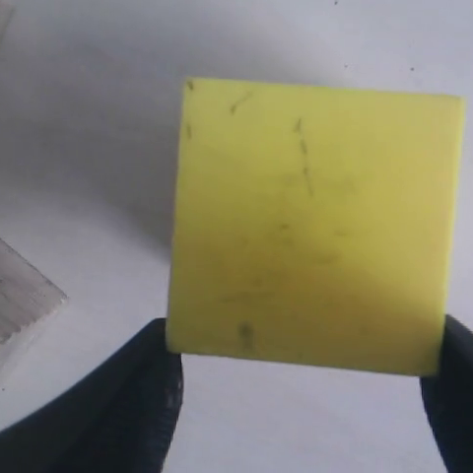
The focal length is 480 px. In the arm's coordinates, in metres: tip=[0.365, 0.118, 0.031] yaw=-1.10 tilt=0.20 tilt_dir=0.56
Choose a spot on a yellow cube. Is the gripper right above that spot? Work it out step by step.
Yellow cube: pixel (312, 227)
Going straight down, the gripper lands at: (299, 290)
Error right in the image ≈ 0.002 m
Error up in the image ≈ 0.036 m
Image right, in the arm's axes = (cos(yaw), sin(yaw)) = (cos(-1.10), sin(-1.10)) = (0.454, -0.891)
Image up, in the arm's axes = (-sin(yaw), cos(yaw)) = (0.891, 0.454)
Move = error right × image right + error up × image up = 0.002 × (0.454, -0.891) + 0.036 × (0.891, 0.454) = (0.033, 0.015) m
Target = tip + move = (0.365, 0.118) + (0.033, 0.015) = (0.398, 0.133) m
Distance to move = √(0.033² + 0.015²) = 0.036 m
Lined up (within 0.02 m)? 0.036 ≥ 0.02, so no
